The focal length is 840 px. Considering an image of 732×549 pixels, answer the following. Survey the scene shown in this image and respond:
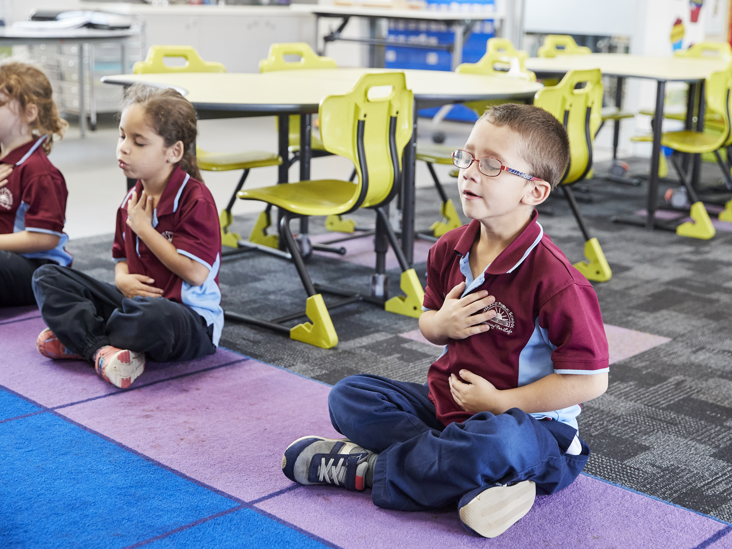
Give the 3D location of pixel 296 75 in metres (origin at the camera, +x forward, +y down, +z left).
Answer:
(3.26, -0.78, 0.27)

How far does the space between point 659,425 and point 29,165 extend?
69.0 inches

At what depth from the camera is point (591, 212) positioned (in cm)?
411

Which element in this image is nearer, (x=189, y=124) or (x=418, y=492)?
(x=418, y=492)

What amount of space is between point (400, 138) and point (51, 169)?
38.6 inches

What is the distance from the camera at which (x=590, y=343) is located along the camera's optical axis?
1284mm

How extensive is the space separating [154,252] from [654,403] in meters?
1.20

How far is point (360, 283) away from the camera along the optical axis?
2.84m

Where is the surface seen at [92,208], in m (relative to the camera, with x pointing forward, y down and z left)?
(3.82, -0.30, 1.24)

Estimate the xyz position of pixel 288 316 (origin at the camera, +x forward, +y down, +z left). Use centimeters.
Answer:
(244, 12, 23)

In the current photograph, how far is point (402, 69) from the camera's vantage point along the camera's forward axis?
3716mm

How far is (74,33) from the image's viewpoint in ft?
16.6

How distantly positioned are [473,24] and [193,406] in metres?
5.12

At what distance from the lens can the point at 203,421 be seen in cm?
175

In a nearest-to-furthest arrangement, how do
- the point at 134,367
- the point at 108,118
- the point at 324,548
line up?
the point at 324,548
the point at 134,367
the point at 108,118

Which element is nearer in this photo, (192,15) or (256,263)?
(256,263)

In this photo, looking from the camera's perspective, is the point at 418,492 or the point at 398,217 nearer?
the point at 418,492

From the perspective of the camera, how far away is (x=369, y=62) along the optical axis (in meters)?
7.64

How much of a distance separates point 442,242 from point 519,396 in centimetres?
30

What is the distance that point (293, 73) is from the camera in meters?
3.32

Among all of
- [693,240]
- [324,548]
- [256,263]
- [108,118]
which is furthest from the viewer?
[108,118]

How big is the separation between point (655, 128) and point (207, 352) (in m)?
2.49

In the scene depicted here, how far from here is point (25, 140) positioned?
2.37 metres
